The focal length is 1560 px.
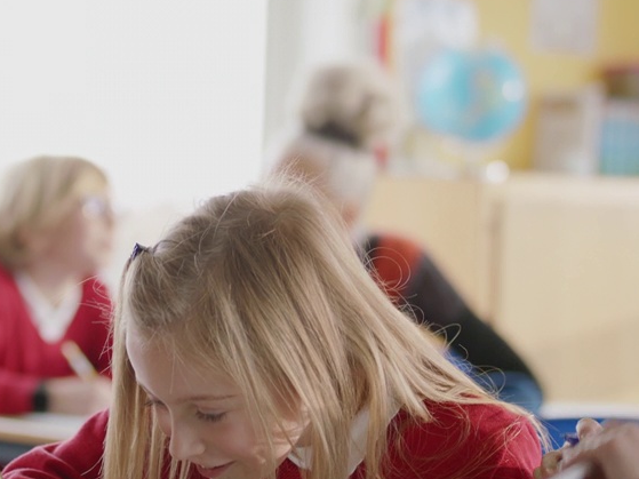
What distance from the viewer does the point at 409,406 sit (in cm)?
145

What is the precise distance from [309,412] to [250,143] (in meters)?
3.99

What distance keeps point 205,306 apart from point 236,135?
3945 millimetres

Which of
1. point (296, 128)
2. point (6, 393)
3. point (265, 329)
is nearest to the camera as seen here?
point (265, 329)

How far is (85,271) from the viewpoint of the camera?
146 inches

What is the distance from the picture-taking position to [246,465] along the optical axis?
1440 millimetres

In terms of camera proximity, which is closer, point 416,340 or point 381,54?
point 416,340

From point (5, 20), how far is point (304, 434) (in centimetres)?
368

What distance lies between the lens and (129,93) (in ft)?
16.7

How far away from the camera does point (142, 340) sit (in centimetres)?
146

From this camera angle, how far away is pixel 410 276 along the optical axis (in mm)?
3643

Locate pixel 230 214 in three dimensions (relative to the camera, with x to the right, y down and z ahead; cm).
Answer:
(-9, -2, 153)

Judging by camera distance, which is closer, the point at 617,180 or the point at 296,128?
the point at 296,128

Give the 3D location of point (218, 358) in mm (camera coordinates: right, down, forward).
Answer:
(-91, 108, 1415)

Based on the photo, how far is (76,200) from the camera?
366 cm

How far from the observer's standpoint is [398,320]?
1514 millimetres

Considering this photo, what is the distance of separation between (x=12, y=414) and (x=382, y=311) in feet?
6.43

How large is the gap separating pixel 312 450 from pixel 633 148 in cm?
449

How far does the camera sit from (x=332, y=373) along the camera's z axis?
1458 millimetres

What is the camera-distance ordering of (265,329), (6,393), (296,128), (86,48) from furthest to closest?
(86,48) → (296,128) → (6,393) → (265,329)

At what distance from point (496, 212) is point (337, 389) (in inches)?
142

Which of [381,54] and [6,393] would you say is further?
[381,54]

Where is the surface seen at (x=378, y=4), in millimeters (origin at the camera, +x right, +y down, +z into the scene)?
(200, -802, 5375)
